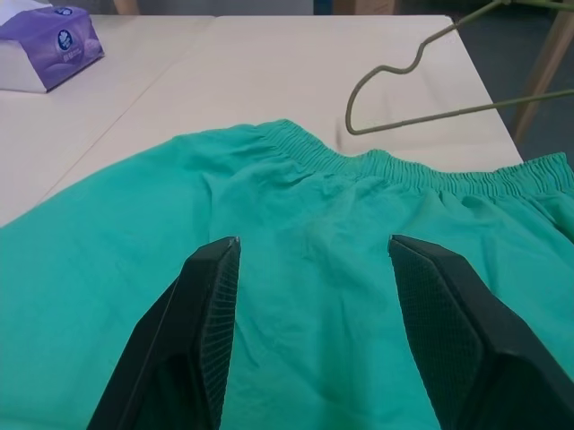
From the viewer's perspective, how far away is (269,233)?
0.738 feet

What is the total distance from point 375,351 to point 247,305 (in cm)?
6.7

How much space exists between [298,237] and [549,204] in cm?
16.3

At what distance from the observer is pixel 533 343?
0.060m

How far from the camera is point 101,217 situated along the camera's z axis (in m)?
0.233

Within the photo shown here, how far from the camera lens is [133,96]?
0.407 m

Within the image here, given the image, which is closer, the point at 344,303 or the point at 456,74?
the point at 344,303

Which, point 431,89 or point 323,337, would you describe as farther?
point 431,89

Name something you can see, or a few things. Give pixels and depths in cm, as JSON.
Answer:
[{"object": "fabric", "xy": [314, 206], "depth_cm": 23.9}]

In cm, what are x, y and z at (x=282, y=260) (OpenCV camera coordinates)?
(-0.3, 2.5, 20.4)

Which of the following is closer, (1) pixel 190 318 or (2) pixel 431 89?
(1) pixel 190 318

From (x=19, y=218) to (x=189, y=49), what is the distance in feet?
1.211

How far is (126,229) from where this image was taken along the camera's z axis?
0.223 metres

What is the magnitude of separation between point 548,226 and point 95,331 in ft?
0.871

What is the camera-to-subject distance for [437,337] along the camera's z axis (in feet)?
0.242

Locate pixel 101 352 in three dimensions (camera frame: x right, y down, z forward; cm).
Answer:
(-8.8, 6.4, 16.5)

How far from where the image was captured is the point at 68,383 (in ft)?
0.510

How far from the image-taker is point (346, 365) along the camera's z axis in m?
0.153
